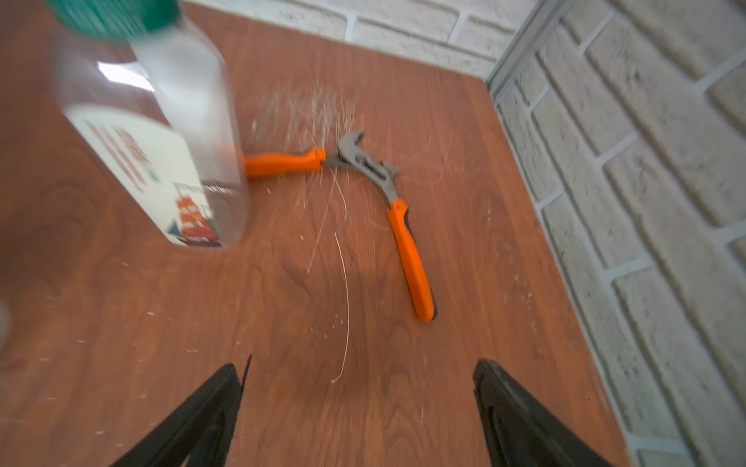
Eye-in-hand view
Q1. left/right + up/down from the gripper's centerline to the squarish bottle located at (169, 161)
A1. Move 98 millimetres left and 57 millimetres up to align with the squarish bottle located at (169, 161).

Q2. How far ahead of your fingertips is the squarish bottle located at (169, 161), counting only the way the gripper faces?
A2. Still 69 millimetres.

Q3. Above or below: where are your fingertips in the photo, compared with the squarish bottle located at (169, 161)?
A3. The fingertips appear below the squarish bottle located at (169, 161) in the photo.

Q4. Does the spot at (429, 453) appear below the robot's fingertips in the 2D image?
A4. Yes.

